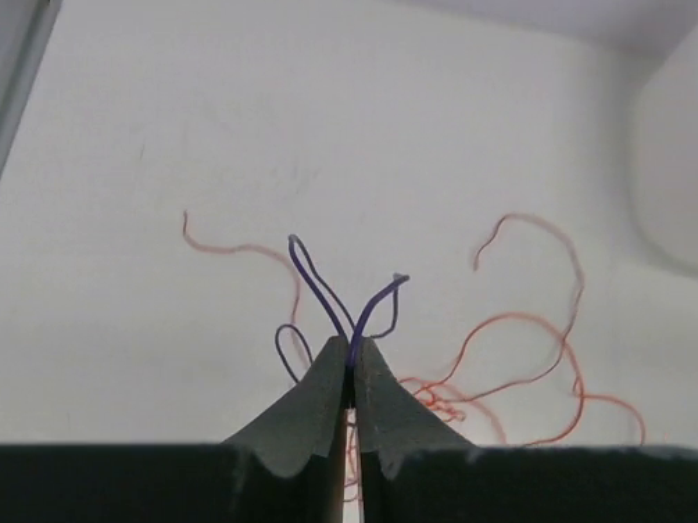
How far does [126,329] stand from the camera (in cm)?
48.5

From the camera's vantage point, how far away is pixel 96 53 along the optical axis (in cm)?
58.0

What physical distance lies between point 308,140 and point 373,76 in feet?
0.350

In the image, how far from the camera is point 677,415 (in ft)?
1.674

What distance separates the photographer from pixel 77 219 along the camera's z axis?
0.516m

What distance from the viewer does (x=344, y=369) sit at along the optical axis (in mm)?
114

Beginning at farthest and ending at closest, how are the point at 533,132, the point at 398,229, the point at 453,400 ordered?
the point at 533,132 → the point at 398,229 → the point at 453,400

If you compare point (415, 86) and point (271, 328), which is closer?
point (271, 328)

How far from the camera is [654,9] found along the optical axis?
55.7cm

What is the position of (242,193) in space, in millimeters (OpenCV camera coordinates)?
(-109, -65, 539)

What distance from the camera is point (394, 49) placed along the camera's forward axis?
60.9cm

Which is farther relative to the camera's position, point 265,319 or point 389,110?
point 389,110

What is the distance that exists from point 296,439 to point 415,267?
45.8 cm

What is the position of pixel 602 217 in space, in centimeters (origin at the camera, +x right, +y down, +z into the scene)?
(26.4, -4.6, 56.8)

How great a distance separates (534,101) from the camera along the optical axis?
0.602 meters

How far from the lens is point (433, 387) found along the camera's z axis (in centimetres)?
49.4

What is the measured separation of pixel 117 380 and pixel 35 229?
0.554ft

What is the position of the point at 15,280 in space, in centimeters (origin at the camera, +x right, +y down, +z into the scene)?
(-30.7, 1.8, 49.1)

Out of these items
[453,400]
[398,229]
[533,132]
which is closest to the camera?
[453,400]

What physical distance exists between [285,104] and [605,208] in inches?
13.97

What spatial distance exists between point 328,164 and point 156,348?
245 millimetres

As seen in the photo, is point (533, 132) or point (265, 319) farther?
point (533, 132)

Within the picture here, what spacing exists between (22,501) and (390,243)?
0.509 meters
